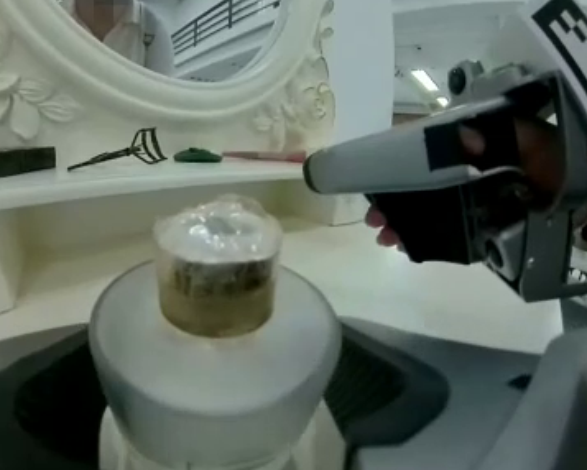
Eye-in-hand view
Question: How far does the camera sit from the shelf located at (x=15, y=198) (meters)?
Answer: 0.075

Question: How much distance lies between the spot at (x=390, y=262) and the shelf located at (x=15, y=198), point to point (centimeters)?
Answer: 35.1

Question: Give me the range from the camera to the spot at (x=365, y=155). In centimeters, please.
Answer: 12.2

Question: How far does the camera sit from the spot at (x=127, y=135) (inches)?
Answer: 8.1

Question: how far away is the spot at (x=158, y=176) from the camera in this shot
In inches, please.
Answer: 5.9

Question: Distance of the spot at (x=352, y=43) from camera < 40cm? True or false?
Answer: false

